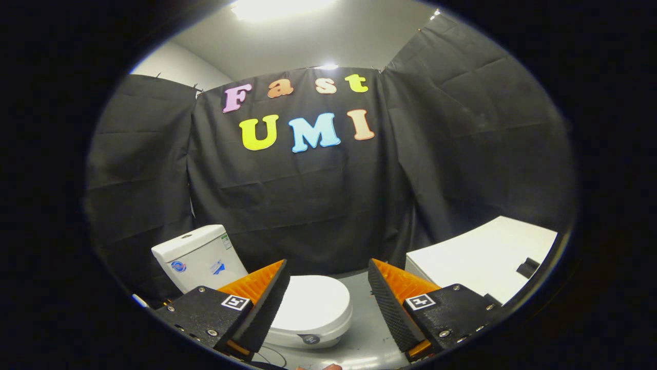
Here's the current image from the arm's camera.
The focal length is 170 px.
1. Which object has the greater depth, point (411, 139) or point (367, 113)?
Point (367, 113).
2. Find out if point (290, 187) is farther than 2000 millimeters from the camera
No.
3. How far does the camera sit from point (462, 252)?
302 millimeters.
